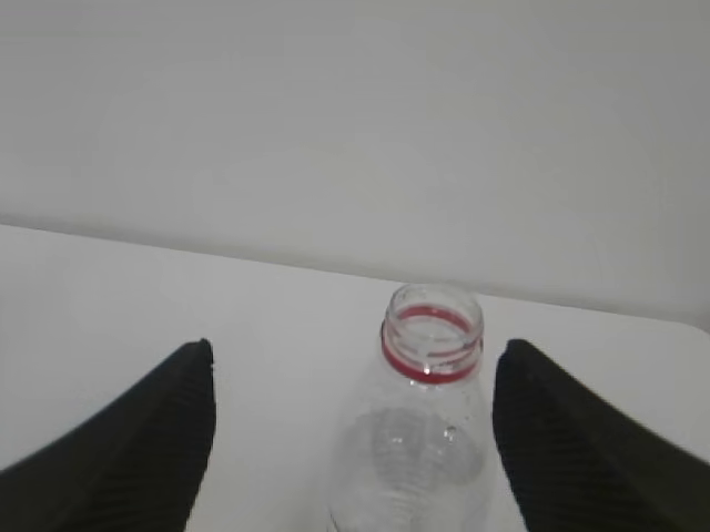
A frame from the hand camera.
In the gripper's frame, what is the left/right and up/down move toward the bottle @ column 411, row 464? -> It's 0.021 metres right and 0.077 metres down in the gripper's frame.
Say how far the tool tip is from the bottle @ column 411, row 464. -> 0.091 metres away.
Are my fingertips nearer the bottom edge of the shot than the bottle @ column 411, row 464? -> No.
